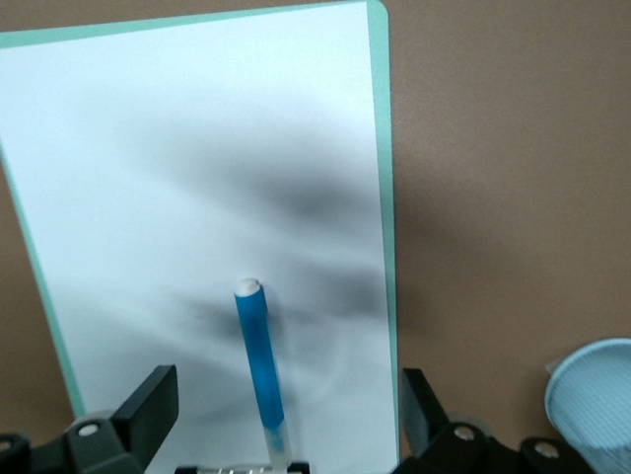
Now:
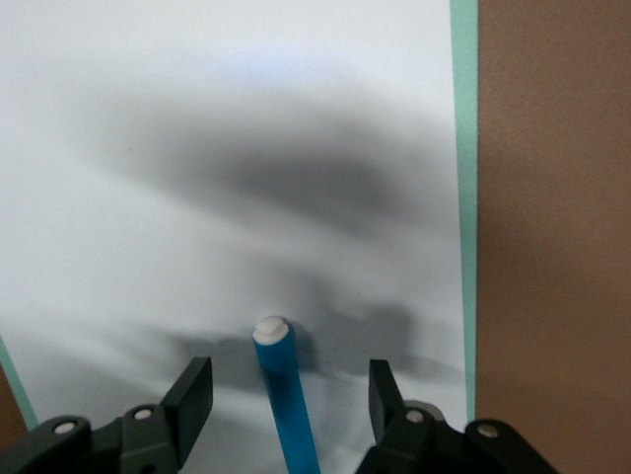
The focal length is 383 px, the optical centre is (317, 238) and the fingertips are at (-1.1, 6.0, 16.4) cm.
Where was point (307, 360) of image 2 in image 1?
[273, 312]
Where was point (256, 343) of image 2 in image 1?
[236, 295]
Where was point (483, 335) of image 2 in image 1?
[401, 285]
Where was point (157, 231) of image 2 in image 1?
[170, 215]
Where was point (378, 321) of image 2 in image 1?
[325, 283]
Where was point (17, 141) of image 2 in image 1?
[75, 147]
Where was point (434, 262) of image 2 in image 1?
[363, 234]
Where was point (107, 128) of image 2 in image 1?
[139, 141]
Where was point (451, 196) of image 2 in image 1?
[374, 186]
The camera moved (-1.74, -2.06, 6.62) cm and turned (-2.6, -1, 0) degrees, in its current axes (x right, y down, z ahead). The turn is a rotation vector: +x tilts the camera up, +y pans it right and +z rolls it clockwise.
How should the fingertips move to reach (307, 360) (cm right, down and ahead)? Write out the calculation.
Match in image 1: (273, 312)
Lens distortion: small
Corrected for the turn = (273, 312) rotated by (2.6, 1, 0) degrees = (280, 294)
Disparity in y = 294 − 360 = -66 px
Pixels from centre = 294 − 238 = 56 px
Depth = (focal length × move down − pixels from centre × move ahead) ÷ disparity = (383 × (-2.06) − 56 × 6.62) ÷ (-66) = (-788.98 − 370.72) ÷ (-66) = -1159.7 ÷ (-66) = 17.6 cm
Right of the camera = (x − centre x) × depth ÷ focal length = (307 − 317) × 17.6 ÷ 383 = -0.5 cm
Down from the camera = (y − centre y) × depth ÷ focal length = (360 − 238) × 17.6 ÷ 383 = 5.6 cm
Offset = (right, down, depth) − fingertips = (-0.5, 5.6, 17.6) − (-1.1, 6.0, 16.4) = (0.6, -0.4, 1.2) cm
Between the fingers? maybe
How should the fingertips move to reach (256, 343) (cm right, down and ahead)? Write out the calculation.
Match in image 1: (236, 295)
Lens distortion: small
Corrected for the turn = (236, 295) rotated by (2.6, 1, 0) degrees = (243, 277)
Disparity in y = 277 − 343 = -66 px
Pixels from centre = 277 − 238 = 39 px
Depth = (focal length × move down − pixels from centre × move ahead) ÷ disparity = (383 × (-2.06) − 39 × 6.62) ÷ (-66) = (-788.98 − 258.18) ÷ (-66) = -1047.16 ÷ (-66) = 15.9 cm
Right of the camera = (x − centre x) × depth ÷ focal length = (256 − 317) × 15.9 ÷ 383 = -2.5 cm
Down from the camera = (y − centre y) × depth ÷ focal length = (343 − 238) × 15.9 ÷ 383 = 4.4 cm
Offset = (right, down, depth) − fingertips = (-2.5, 4.4, 15.9) − (-1.1, 6.0, 16.4) = (-1.4, -1.6, -0.5) cm
Between the fingers? maybe
